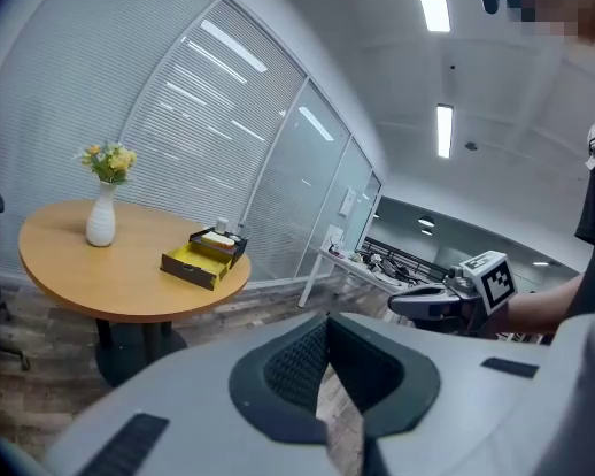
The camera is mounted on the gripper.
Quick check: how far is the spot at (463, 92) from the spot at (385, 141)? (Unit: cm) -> 184.1 centimetres
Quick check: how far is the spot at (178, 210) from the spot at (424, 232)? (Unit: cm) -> 506.5 centimetres
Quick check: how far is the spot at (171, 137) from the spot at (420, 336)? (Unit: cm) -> 147.0 centimetres
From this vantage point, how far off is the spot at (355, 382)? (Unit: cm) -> 7.7 centimetres
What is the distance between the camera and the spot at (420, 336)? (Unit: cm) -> 6.5 centimetres
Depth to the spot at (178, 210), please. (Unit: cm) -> 119.7 centimetres
